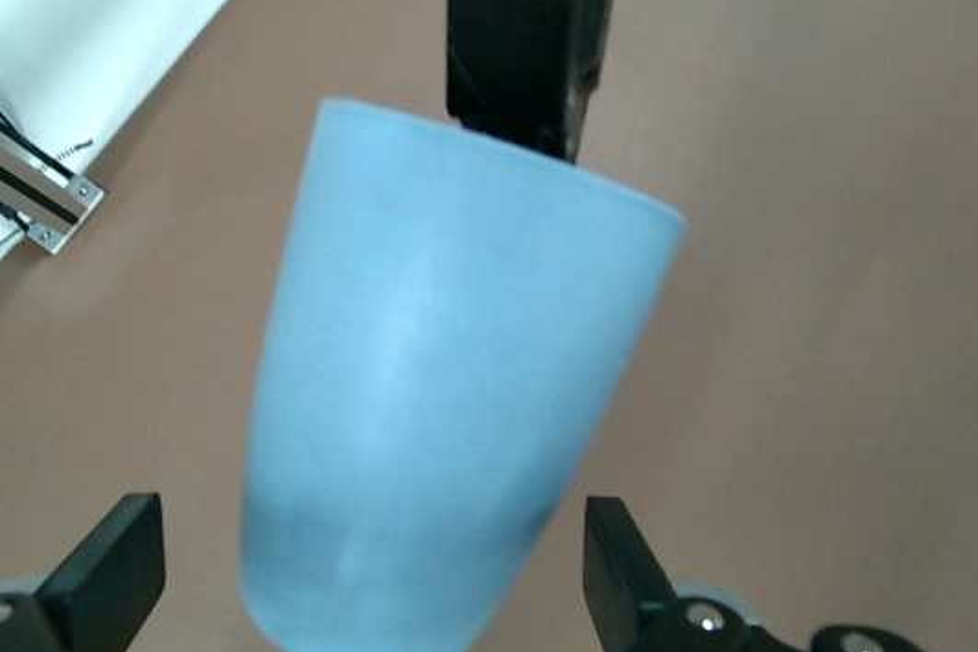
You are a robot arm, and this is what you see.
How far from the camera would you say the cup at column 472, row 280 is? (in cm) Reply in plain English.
The cup at column 472, row 280 lies at roughly 13.3cm from the camera.
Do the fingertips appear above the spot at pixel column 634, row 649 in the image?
Yes.
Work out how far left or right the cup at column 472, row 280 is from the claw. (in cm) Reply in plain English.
The horizontal offset in the image from the tool tip to the cup at column 472, row 280 is 2.0cm to the right.
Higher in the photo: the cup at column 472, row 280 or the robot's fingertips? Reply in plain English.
The cup at column 472, row 280 is higher in the photo.
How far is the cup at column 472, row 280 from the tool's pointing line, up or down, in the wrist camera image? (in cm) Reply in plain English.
Viewed through the wrist-mounted camera, the cup at column 472, row 280 is displaced vertically from the gripper's boresight by 6.3cm up.
